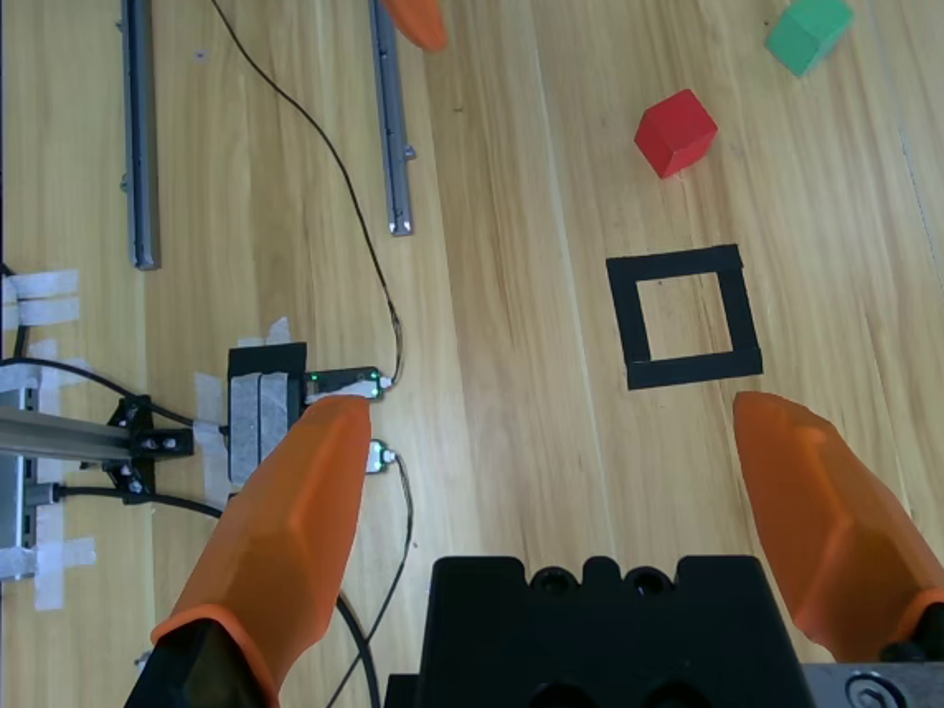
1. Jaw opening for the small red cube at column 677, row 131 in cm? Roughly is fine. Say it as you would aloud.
five centimetres
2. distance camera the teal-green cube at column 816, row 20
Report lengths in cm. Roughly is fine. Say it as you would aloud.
forty-nine centimetres
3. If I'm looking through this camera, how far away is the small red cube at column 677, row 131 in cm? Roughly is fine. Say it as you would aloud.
forty-seven centimetres
